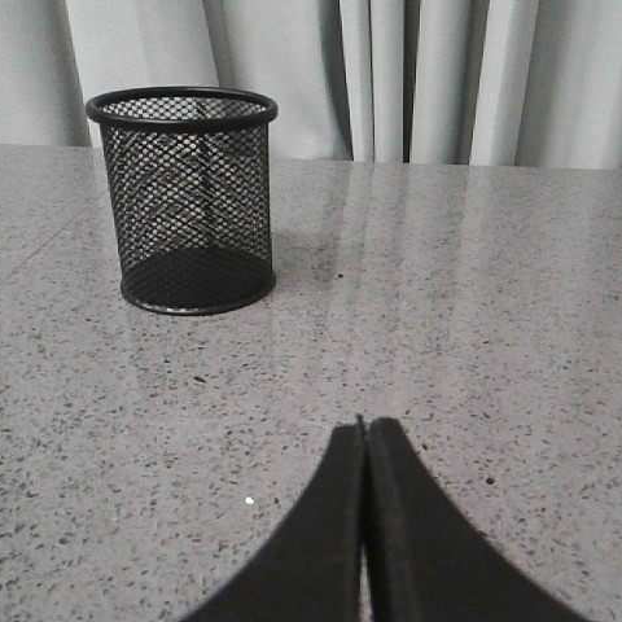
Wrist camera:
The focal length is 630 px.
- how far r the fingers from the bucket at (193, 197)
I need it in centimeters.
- 21 cm
